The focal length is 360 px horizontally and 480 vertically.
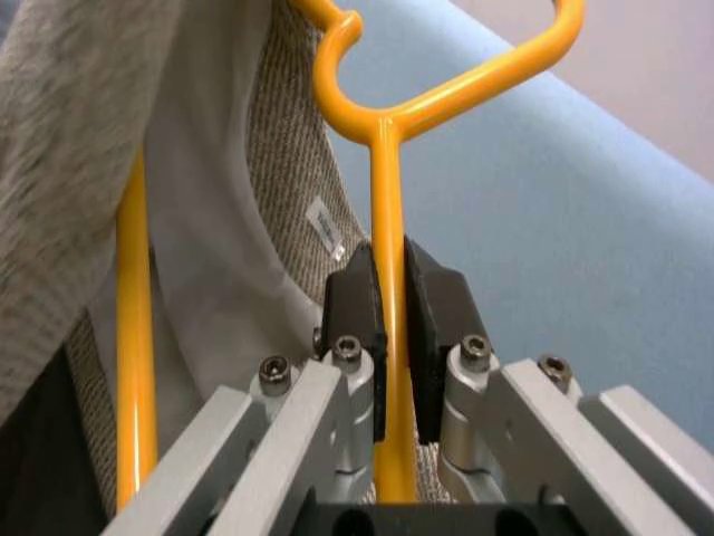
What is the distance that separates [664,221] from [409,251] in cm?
39.5

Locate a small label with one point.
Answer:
[321,227]

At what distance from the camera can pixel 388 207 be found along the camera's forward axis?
5.18 inches

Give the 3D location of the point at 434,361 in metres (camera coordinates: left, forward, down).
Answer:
(-0.021, 0.094, 0.018)

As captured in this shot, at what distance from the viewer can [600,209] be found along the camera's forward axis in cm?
39.8

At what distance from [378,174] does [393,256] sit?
2.5 centimetres

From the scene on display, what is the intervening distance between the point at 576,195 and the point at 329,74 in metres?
0.37

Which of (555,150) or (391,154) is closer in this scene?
(391,154)

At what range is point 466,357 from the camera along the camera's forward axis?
89mm

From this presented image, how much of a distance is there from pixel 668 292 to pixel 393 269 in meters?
0.40

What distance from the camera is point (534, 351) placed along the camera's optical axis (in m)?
0.44

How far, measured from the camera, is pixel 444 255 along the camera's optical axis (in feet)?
1.62

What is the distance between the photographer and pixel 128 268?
0.414 feet

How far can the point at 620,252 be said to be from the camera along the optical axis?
1.277 feet

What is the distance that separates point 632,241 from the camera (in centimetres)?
38.5

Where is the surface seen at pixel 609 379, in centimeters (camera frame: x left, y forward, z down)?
(-28.7, 40.4, 9.1)
